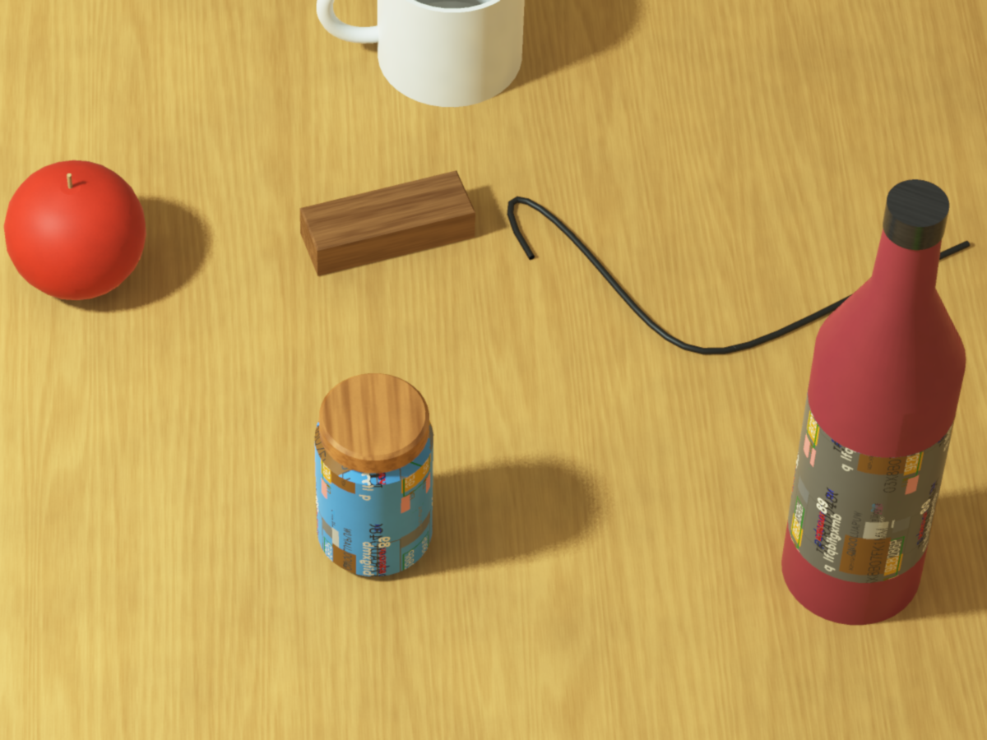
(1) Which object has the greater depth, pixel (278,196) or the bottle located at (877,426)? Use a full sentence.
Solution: Of pixel (278,196) and the bottle located at (877,426), the one with the larger depth is pixel (278,196).
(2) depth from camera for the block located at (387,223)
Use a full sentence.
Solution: Measured from the camera, the block located at (387,223) is 198cm away.
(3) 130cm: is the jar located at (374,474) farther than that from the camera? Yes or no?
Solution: yes
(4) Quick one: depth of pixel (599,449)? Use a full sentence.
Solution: The image puts pixel (599,449) at a depth of 191cm.
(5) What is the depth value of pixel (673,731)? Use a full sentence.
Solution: In this image, the depth of pixel (673,731) is roughly 180cm.
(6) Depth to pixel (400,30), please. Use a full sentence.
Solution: The range from the camera to pixel (400,30) is 203cm.
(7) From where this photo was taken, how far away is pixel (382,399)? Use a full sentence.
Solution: Along the camera's viewing axis, pixel (382,399) is 179cm out.
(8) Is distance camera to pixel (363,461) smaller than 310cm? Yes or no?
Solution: yes
